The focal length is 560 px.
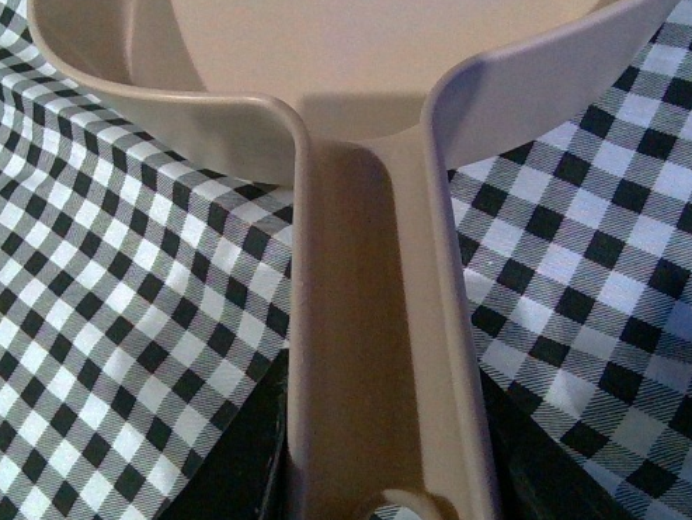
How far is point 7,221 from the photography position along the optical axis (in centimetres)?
25.7

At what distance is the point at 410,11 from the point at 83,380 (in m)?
0.183

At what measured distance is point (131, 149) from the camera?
0.226 meters

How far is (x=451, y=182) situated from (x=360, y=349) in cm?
12.0

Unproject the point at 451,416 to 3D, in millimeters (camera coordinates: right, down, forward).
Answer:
(15, 22, 80)

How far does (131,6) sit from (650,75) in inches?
7.46

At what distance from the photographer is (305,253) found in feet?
0.303

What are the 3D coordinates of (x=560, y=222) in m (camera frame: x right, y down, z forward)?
(0.071, -0.012, 0.188)

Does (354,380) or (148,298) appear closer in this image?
(354,380)

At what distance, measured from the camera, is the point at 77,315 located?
0.229m

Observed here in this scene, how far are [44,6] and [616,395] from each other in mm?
204

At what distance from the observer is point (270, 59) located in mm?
189

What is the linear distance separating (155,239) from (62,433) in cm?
8.4

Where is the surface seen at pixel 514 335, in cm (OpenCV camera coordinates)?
(5.2, 2.3, 17.7)

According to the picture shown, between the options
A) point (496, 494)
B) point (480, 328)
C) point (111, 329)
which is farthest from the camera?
point (111, 329)

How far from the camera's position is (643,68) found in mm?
197

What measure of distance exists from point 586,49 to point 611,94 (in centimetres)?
10.2

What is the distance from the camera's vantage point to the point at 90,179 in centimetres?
24.2

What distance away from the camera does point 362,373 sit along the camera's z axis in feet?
0.303

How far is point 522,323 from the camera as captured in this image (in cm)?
17.9

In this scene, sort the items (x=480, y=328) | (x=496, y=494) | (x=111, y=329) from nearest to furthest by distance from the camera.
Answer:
(x=496, y=494), (x=480, y=328), (x=111, y=329)

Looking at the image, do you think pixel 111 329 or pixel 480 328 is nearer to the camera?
pixel 480 328

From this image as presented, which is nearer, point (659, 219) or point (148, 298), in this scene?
point (659, 219)
